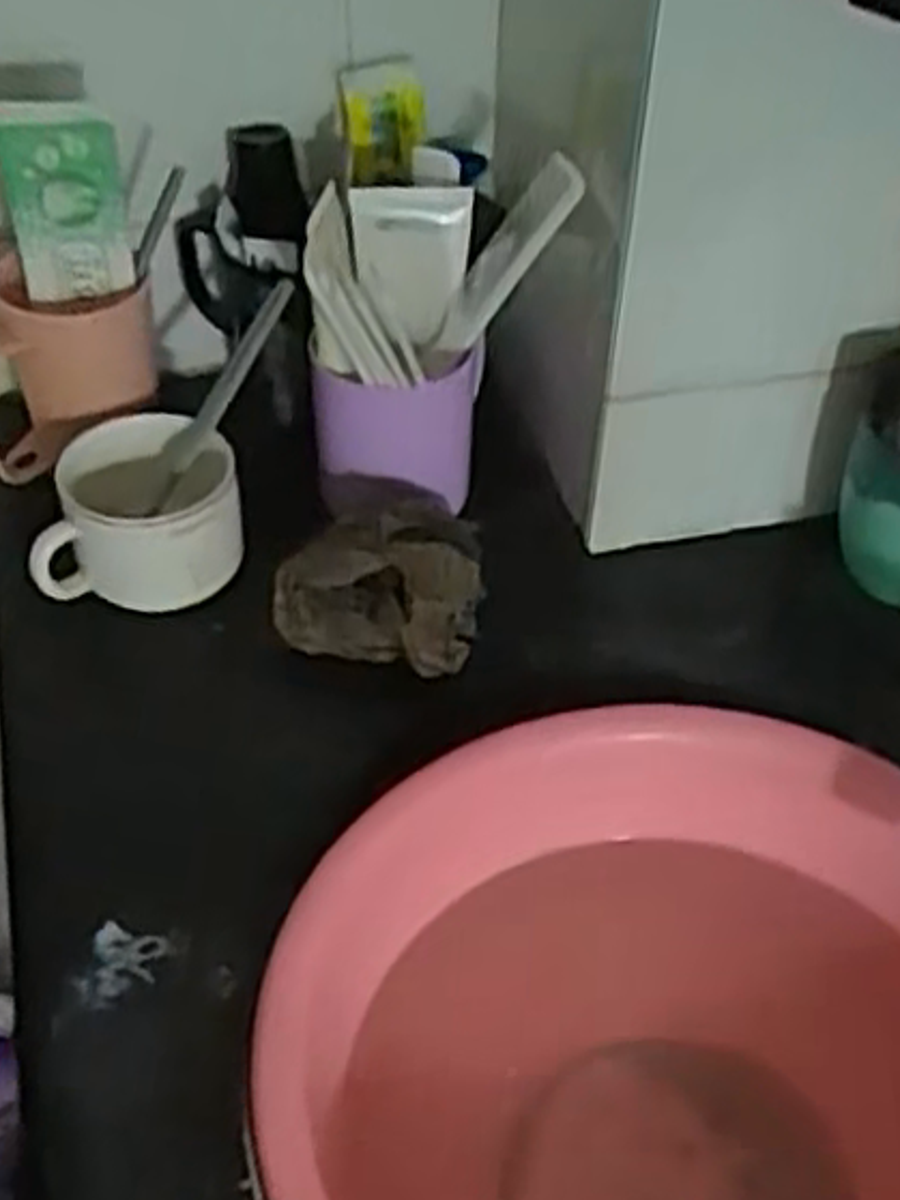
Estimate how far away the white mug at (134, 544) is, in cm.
71.2
